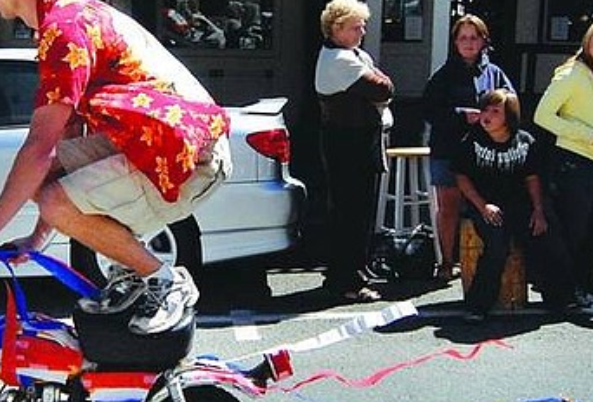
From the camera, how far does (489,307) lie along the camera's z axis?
6.85m

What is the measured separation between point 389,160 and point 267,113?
4.89 feet

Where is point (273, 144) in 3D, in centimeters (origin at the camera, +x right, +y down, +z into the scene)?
(-15, -36, 724)

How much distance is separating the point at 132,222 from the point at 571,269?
381 centimetres

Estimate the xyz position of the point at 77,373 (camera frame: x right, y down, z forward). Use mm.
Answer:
(-770, 605, 3999)

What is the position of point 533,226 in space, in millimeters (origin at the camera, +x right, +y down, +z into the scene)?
(1423, 152, 6880)

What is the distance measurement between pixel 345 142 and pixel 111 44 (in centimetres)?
347

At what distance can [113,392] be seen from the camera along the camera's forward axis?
401cm

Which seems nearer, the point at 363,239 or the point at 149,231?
the point at 149,231

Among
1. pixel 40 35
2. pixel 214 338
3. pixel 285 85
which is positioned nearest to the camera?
pixel 40 35

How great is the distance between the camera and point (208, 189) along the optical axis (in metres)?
4.05

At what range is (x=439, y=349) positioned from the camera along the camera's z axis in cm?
625

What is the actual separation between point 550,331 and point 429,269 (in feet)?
4.52

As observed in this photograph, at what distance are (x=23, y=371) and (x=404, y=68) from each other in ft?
36.8

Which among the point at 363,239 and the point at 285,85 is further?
the point at 285,85

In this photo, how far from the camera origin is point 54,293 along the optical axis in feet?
24.4

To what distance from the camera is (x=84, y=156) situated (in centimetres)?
397

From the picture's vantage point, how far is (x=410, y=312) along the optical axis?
15.5 feet

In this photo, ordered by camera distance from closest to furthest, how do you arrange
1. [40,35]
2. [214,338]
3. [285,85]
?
[40,35], [214,338], [285,85]

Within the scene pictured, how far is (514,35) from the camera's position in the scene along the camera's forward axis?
15.0m

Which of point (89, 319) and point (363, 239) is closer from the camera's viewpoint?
point (89, 319)

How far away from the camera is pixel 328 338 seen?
15.6 ft

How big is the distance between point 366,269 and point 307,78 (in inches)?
248
